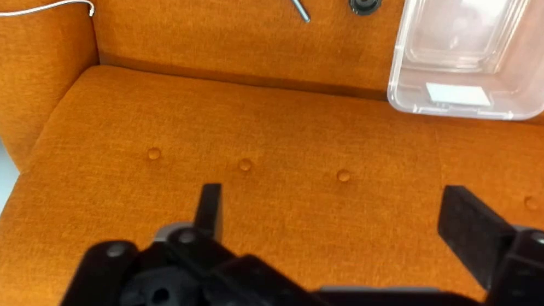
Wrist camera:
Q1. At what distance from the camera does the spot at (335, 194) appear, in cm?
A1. 68.6

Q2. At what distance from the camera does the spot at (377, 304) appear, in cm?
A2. 9.2

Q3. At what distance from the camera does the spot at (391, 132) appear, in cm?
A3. 75.5

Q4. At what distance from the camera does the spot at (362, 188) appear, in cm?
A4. 69.1

